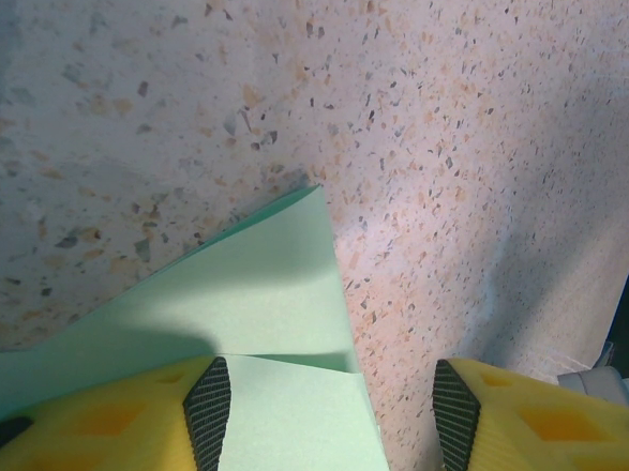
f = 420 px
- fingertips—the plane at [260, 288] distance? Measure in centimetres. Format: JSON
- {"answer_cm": 2.5}
